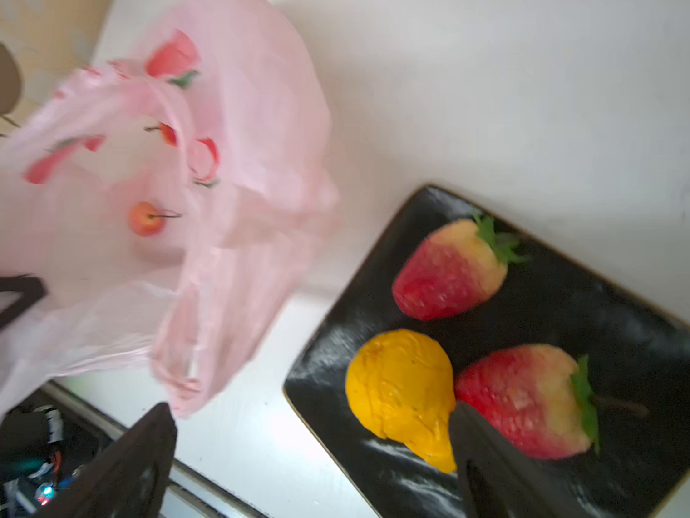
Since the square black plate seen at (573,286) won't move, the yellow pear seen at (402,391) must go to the right in the image to meet it.
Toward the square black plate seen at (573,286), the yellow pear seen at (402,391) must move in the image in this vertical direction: up.
